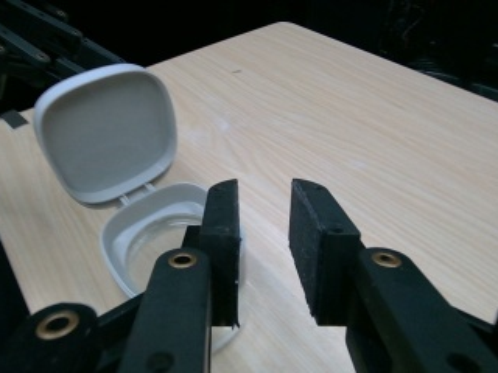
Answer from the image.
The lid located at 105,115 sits 18 centimeters from the camera.
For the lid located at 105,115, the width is 7 centimeters.
